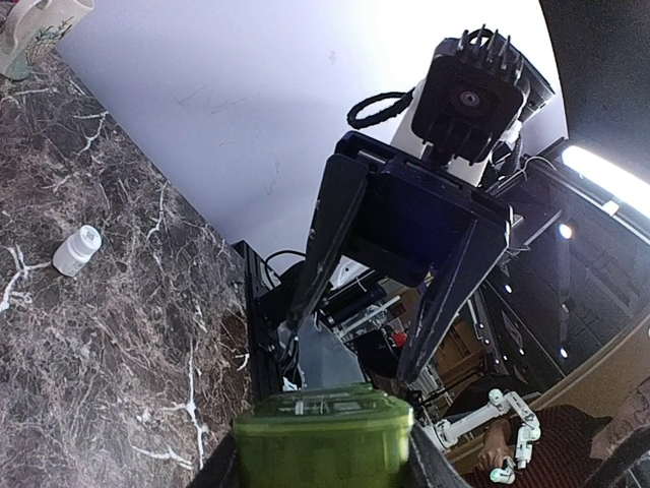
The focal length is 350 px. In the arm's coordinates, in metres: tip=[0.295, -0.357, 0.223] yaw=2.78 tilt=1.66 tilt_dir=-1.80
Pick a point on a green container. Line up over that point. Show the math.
Green container: pixel (341, 437)
Going straight down, the gripper lands at: (324, 430)
Offset right in the image: about -0.014 m (as if seen from straight overhead; perspective puts the point's pixel right of the landing spot)
Offset up in the image: about -0.022 m
Image right, in the arm's axes = (cos(yaw), sin(yaw)) = (cos(2.78), sin(2.78)) = (-0.935, 0.354)
Image up, in the arm's axes = (-sin(yaw), cos(yaw)) = (-0.354, -0.935)
Move = offset right * image right + offset up * image up = -0.014 * (-0.935, 0.354) + (-0.022) * (-0.354, -0.935) = (0.021, 0.016) m
Target = tip + move = (0.295, -0.357) + (0.021, 0.016) = (0.316, -0.341) m
Length of the move = sqrt(0.021^2 + 0.016^2) = 0.026 m
Already lined up (within 0.02 m)? 0.026 >= 0.02, so no
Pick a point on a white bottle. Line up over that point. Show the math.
White bottle: pixel (79, 246)
Going straight down, the gripper lands at: (324, 430)
Offset right in the image: about -0.132 m
Offset up in the image: about 0.174 m
Image right, in the arm's axes = (cos(yaw), sin(yaw)) = (cos(2.78), sin(2.78)) = (-0.935, 0.354)
Image up, in the arm's axes = (-sin(yaw), cos(yaw)) = (-0.354, -0.935)
Move = offset right * image right + offset up * image up = -0.132 * (-0.935, 0.354) + 0.174 * (-0.354, -0.935) = (0.062, -0.209) m
Target = tip + move = (0.295, -0.357) + (0.062, -0.209) = (0.357, -0.566) m
Length of the move = sqrt(0.062^2 + (-0.209)^2) = 0.218 m
Already lined up (within 0.02 m)? 0.218 >= 0.02, so no
